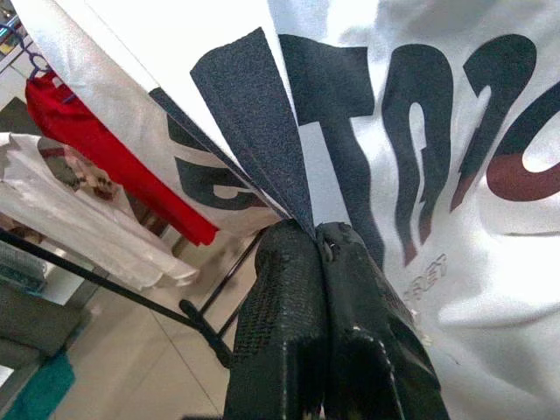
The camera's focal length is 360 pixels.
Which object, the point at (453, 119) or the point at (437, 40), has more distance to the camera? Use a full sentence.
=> Between the point at (453, 119) and the point at (437, 40), the one lying at greater depth is the point at (453, 119).
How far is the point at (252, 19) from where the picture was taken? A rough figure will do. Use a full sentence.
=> The z-distance from the camera to the point at (252, 19) is 10 cm.
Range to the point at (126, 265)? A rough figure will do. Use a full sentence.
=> The point at (126, 265) appears at a camera distance of 86 cm.
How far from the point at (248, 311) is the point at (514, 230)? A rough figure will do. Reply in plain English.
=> Straight-line distance, the point at (514, 230) to the point at (248, 311): 24 cm.
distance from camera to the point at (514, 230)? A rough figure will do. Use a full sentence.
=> The point at (514, 230) appears at a camera distance of 24 cm.
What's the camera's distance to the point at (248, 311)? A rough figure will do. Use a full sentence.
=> The estimated depth of the point at (248, 311) from the camera is 7 cm.
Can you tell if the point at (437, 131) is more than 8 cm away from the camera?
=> Yes.
